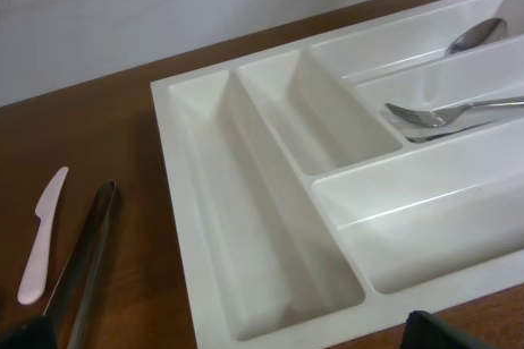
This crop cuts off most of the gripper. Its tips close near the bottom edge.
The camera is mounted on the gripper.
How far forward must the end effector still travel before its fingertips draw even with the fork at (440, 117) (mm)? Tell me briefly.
About 277 mm.
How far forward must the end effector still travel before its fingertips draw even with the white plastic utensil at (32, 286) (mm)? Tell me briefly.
About 165 mm.
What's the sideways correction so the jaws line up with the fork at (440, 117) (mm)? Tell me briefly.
Should be 198 mm right.
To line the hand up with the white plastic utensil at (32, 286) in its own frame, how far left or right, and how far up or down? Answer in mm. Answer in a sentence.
The in-plane displacement from the gripper axis to the white plastic utensil at (32, 286) amounts to 161 mm left and 119 mm down.
